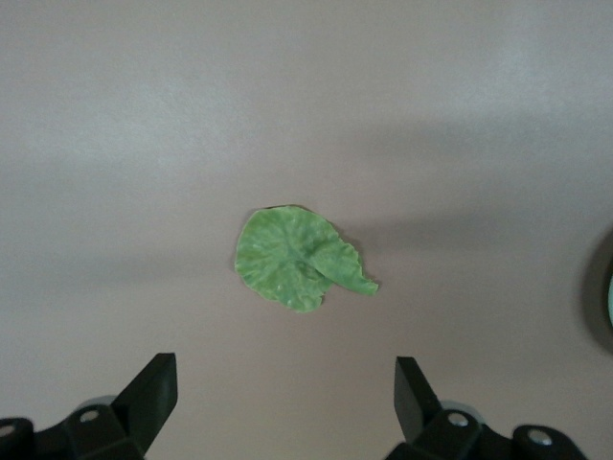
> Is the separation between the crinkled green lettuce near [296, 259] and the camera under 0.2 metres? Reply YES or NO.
NO.
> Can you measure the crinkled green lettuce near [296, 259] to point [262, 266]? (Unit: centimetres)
3.6
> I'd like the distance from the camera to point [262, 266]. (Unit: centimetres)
38.3
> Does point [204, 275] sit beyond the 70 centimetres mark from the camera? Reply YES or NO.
NO.
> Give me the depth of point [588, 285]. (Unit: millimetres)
394
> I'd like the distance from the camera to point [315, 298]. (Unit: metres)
0.389
